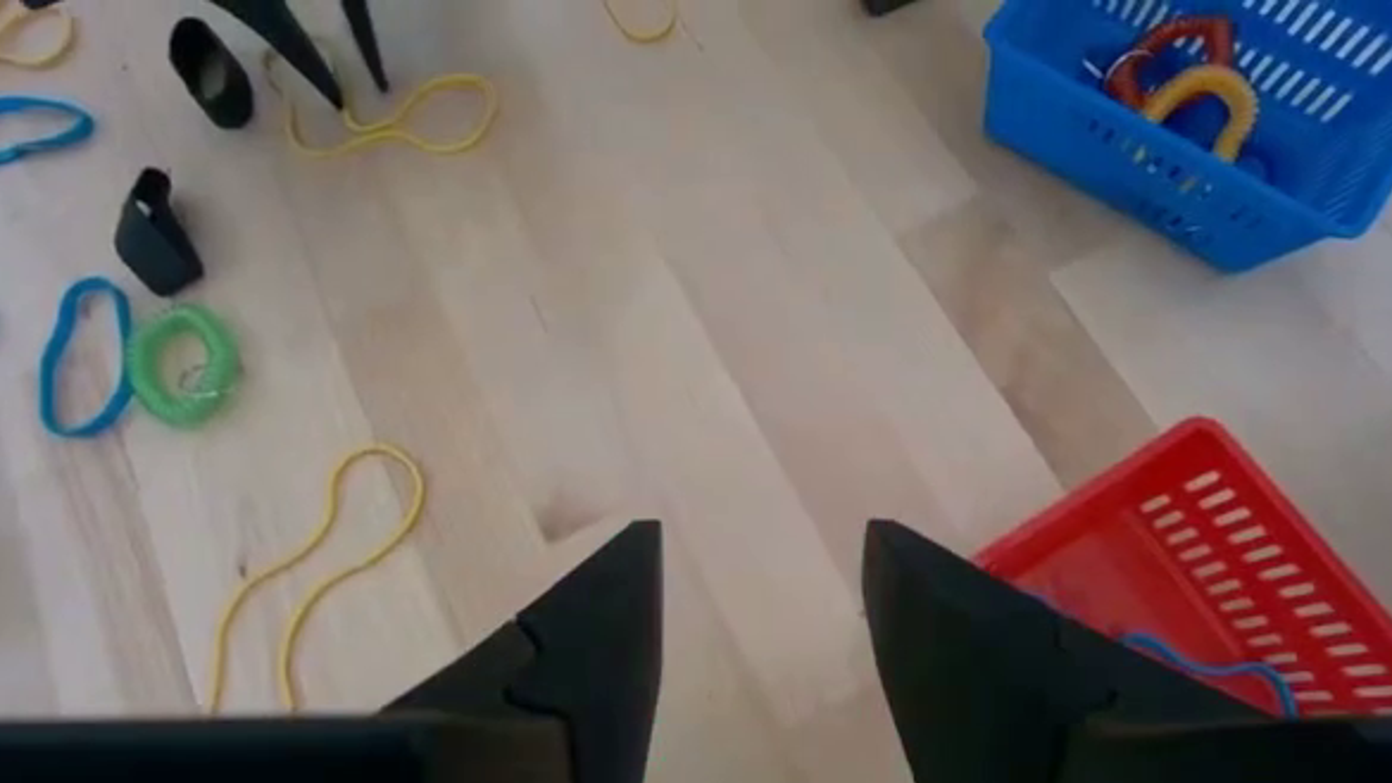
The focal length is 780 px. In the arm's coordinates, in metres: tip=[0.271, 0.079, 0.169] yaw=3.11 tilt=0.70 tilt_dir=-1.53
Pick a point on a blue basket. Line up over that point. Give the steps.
Blue basket: at (1352, 67)
Going straight down, the gripper lands at: (762, 642)
Gap right in the image ≈ 0.249 m
Gap up in the image ≈ 0.227 m
Image right, in the arm's axes = (cos(yaw), sin(yaw)) = (cos(3.11), sin(3.11)) = (-1.000, 0.032)
Image up, in the arm's axes = (-sin(yaw), cos(yaw)) = (-0.032, -1.000)
Move = gap right × image right + gap up × image up = 0.249 × (-1.000, 0.032) + 0.227 × (-0.032, -1.000) = (-0.256, -0.219) m
New position = tip + move = (0.271, 0.079) + (-0.256, -0.219) = (0.015, -0.140) m
Distance to move = √((-0.256)² + (-0.219)²) = 0.337 m
Already lined up (within 0.02 m)? 0.337 ≥ 0.02, so no
